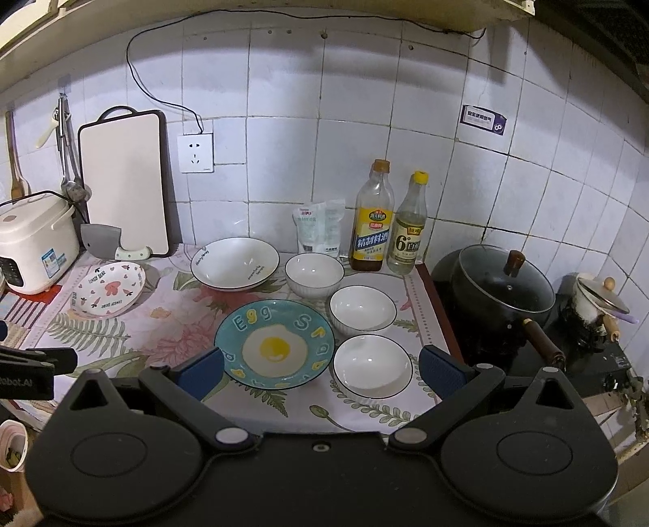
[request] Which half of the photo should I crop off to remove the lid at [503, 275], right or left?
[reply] right
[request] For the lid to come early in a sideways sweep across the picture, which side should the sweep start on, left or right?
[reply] right
